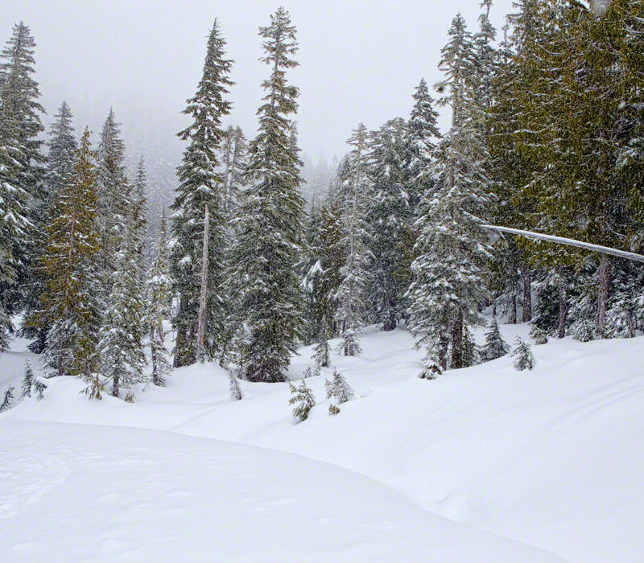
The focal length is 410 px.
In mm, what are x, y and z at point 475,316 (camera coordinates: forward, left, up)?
(16625, -6167, -1408)

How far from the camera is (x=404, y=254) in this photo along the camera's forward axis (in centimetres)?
2381

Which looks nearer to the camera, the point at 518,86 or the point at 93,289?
the point at 518,86

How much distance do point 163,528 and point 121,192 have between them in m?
30.3

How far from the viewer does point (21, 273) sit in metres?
25.8

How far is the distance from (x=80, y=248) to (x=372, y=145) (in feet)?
71.7

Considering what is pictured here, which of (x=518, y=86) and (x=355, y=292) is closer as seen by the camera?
(x=518, y=86)

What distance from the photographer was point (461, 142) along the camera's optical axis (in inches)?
658

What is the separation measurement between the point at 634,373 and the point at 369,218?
86.3 ft

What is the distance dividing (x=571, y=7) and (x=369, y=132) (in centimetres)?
2017

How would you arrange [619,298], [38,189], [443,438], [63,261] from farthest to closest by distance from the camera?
[38,189], [63,261], [619,298], [443,438]

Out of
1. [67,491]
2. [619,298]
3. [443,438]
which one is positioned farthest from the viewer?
[619,298]

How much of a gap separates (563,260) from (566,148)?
3369 millimetres

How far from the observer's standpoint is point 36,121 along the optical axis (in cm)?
2611

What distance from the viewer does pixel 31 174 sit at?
2584 centimetres

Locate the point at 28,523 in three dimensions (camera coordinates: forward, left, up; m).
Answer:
(4.02, 2.85, -2.35)

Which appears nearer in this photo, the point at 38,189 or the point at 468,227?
the point at 468,227

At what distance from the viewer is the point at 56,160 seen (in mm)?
28812

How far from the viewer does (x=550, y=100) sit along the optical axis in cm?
1331

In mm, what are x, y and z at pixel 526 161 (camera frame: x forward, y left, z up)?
(17922, -8847, 5217)

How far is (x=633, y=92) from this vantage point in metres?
10.4

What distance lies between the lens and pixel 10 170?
2020 centimetres

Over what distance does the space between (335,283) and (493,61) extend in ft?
59.8
